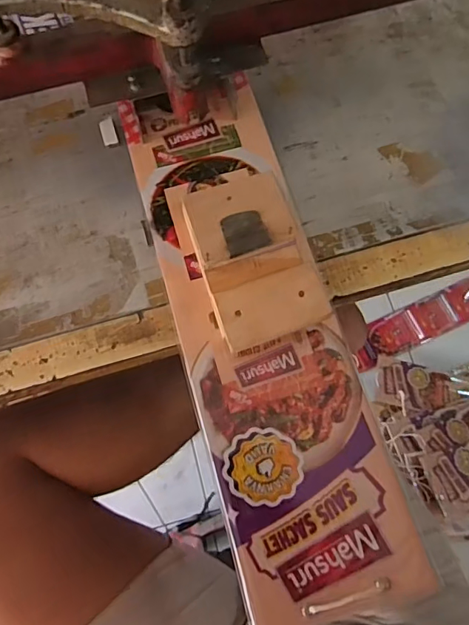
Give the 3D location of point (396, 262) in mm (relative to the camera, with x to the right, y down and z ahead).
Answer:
(136, -42, 416)

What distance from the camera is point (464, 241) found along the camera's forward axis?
42.0cm

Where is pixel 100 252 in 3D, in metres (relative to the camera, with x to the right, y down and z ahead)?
(-0.113, -0.051, 0.411)

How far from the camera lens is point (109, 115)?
0.445m

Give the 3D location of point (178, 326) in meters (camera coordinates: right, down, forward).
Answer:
(-0.044, 0.011, 0.391)

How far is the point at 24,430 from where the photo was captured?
501 mm

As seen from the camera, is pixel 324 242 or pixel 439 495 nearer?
pixel 324 242

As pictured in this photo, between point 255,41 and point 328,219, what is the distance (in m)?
0.166

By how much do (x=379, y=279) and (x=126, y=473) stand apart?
1.072ft

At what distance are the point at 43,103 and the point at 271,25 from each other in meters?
0.222

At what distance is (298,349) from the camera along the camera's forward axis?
38.8cm

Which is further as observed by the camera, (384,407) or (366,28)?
(384,407)

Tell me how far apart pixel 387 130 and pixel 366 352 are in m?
0.919

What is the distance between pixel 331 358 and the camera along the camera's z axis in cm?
38.6

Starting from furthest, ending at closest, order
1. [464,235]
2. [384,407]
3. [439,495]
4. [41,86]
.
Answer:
[384,407] → [439,495] → [464,235] → [41,86]

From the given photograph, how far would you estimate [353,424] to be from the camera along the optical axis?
371 mm

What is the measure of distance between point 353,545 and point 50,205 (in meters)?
0.358

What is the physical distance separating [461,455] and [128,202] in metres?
1.010

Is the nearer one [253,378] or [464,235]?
[253,378]

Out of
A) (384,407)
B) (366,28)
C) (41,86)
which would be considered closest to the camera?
(41,86)

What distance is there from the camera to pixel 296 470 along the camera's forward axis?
1.188 ft

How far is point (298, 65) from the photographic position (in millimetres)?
461

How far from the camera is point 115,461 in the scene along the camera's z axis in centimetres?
52.4
